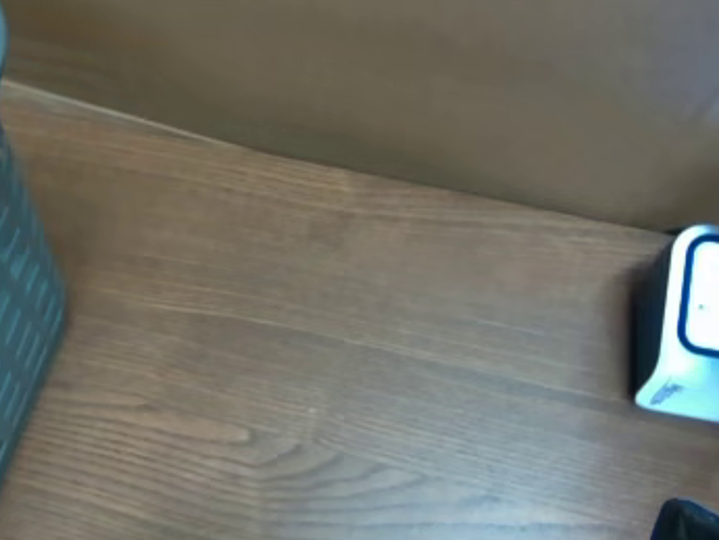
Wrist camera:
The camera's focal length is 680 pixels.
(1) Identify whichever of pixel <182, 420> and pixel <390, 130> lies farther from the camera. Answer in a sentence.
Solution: Of pixel <182, 420> and pixel <390, 130>, the one sitting further away is pixel <390, 130>.
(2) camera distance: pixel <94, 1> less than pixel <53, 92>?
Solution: Yes
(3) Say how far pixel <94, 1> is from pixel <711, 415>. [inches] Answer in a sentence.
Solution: distance from pixel <94, 1> to pixel <711, 415> is roughly 23.0 inches
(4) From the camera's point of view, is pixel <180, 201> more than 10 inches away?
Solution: Yes
